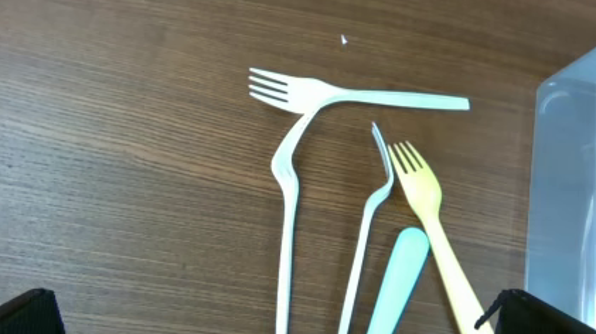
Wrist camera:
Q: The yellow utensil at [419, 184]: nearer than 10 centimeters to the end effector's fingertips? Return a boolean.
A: false
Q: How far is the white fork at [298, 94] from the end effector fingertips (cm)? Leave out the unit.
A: 24
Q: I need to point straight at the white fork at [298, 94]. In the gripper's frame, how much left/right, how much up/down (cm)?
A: 1 right and 4 down
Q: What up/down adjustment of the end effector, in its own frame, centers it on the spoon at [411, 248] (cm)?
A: 12 down
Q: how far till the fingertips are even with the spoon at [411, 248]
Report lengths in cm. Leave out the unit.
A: 17
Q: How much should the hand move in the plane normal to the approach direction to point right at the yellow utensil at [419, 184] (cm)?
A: 9 right and 9 down
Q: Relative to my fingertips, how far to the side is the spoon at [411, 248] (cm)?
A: 9 right
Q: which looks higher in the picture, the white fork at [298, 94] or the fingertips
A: the white fork at [298, 94]
